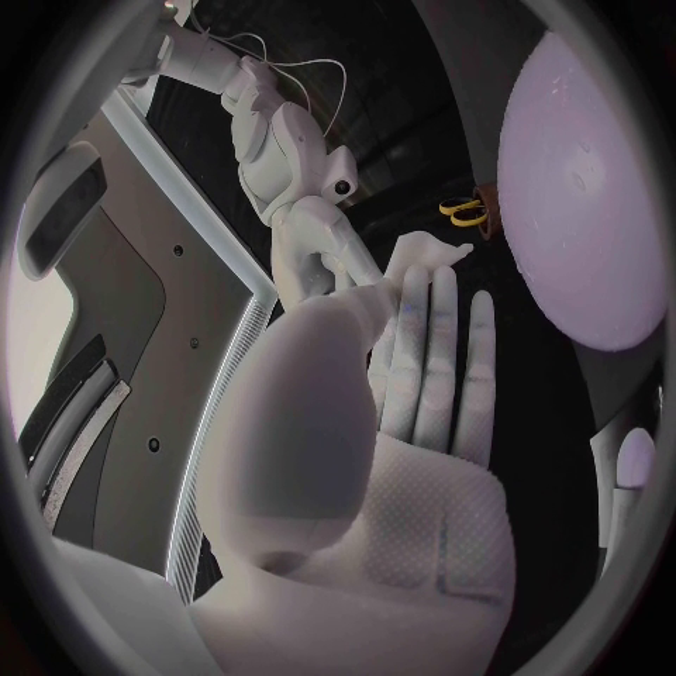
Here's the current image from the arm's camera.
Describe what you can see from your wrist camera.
A pale robotic hand with textured pads on its palm and fingers is open in the foreground, with a jointed robot arm behind it. On the right is a large, pale purple rounded object, and a pair of yellow-handled scissors is further back. The background is mostly dark, with a grey panel and a bright ribbed edge on the left.

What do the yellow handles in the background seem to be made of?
Probably plastic.

Along the viewing direction, how far away is the scissors located at (465, 211) (centimeters)?
25.7 centimeters

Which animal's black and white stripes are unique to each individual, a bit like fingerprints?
The zebra has a stripe pattern that is unique to each individual.

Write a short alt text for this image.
A pale robot hand reaches out in a fisheye wrist-camera view, with a second robot arm behind it.

